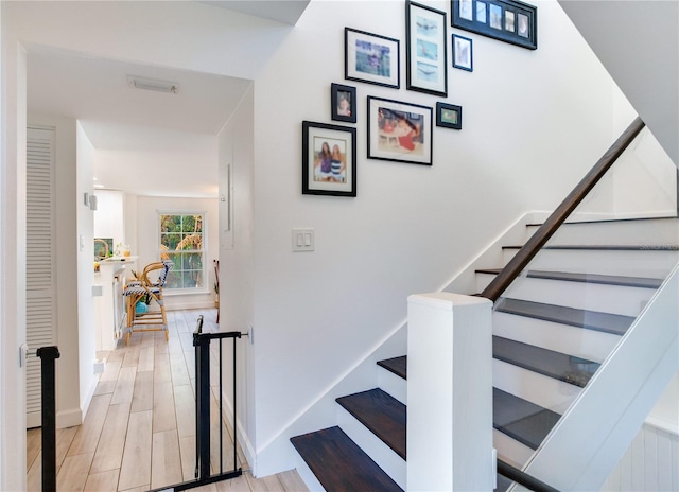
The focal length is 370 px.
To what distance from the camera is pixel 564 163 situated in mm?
2945

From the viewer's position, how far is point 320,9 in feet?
6.79

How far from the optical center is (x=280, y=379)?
6.58 feet

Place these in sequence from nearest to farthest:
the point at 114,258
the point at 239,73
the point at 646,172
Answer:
the point at 646,172, the point at 239,73, the point at 114,258

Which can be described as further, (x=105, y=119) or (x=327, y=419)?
(x=105, y=119)

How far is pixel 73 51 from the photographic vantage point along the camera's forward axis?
5.38 feet

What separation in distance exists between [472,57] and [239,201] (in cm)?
188

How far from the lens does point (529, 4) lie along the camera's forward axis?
2.77 meters

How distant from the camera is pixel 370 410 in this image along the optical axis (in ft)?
6.48

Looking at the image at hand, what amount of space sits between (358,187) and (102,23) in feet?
4.76

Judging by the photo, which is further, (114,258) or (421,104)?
(114,258)

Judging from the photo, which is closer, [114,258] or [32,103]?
[32,103]

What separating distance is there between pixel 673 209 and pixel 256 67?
2.07 m

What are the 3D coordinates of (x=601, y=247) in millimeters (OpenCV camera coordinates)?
(1077, 7, 1509)

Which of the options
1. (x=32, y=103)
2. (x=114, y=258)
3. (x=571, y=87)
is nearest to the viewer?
(x=32, y=103)

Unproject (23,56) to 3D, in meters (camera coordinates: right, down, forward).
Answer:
(-1.41, -0.84, 1.63)

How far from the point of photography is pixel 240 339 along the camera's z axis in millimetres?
2303

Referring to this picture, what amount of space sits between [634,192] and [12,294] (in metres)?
2.72

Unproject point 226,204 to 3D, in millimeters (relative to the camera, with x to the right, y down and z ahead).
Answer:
(-823, -305, 2670)

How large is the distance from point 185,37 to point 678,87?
195cm

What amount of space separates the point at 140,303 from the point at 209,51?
456 cm

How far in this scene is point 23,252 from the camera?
65.6 inches

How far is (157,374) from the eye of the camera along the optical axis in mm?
3510
